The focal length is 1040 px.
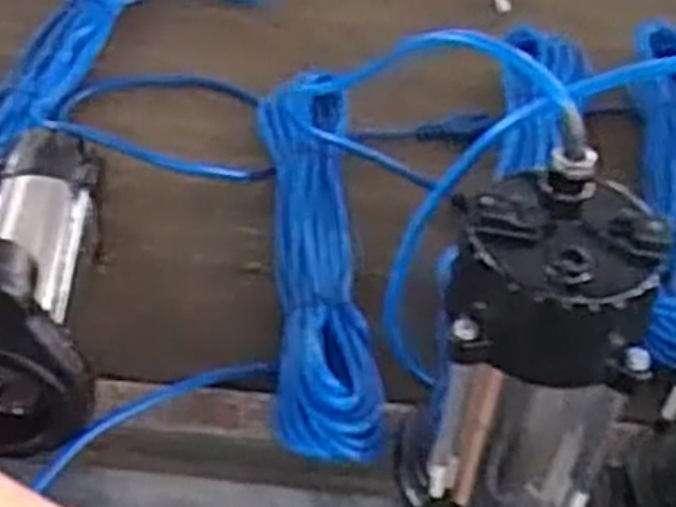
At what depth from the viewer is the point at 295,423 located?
67.4 cm

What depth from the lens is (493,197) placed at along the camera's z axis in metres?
0.523

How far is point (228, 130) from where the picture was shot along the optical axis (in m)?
0.970

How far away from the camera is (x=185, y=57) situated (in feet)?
3.356

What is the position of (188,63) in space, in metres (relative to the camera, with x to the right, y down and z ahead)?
(-0.146, -0.187, 1.010)

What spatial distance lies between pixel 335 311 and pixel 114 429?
16.8 centimetres

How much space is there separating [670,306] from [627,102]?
25.2 centimetres

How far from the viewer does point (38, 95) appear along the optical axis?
0.906 meters

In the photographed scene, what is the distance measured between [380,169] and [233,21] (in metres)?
0.278

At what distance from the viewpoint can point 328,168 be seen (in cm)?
84.3

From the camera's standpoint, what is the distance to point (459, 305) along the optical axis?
0.536m

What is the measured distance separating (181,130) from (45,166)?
8.90 inches

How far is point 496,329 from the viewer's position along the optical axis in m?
0.526

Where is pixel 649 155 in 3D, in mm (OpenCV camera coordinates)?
(248, -84, 923)

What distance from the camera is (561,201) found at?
21.14 inches

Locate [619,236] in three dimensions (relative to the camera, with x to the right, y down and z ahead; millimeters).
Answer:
(127, -10, 525)

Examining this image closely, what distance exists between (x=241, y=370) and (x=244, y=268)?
0.111m
